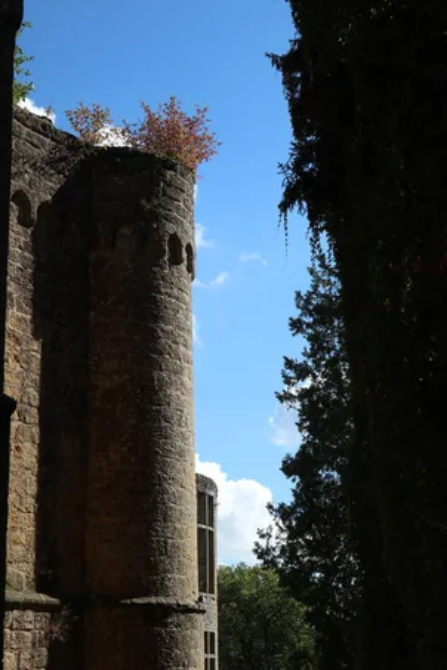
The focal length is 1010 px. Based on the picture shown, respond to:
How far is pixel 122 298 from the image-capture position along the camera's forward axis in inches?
448

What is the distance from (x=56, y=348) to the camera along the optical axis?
431 inches

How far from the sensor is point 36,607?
9850 millimetres

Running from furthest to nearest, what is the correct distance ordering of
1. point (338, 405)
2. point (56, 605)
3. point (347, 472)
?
1. point (338, 405)
2. point (56, 605)
3. point (347, 472)

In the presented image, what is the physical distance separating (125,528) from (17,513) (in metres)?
1.26

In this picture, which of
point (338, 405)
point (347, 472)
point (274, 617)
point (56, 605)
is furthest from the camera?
point (274, 617)

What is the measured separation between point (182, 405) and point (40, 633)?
2.99m

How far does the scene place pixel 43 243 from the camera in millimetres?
11079

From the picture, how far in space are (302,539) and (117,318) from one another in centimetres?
1028

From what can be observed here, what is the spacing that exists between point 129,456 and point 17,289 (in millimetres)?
2150

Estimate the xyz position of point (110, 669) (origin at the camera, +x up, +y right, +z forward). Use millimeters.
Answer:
(-3421, -1158, 10199)

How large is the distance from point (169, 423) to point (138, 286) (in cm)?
161

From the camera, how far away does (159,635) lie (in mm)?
10391

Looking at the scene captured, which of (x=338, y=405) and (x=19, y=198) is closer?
(x=19, y=198)

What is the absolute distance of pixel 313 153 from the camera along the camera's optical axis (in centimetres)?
834

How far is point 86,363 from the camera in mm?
11193

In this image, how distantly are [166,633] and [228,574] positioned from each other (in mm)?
32530

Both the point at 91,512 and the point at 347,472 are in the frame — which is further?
the point at 91,512

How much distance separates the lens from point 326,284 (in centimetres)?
2189

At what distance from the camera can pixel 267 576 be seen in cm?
3994

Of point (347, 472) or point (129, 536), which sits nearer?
point (347, 472)

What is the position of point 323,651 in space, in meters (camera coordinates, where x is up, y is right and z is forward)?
(-2.74, 0.86, 8.65)

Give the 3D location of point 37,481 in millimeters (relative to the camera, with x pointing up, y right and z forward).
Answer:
(-1510, -1915, 10325)
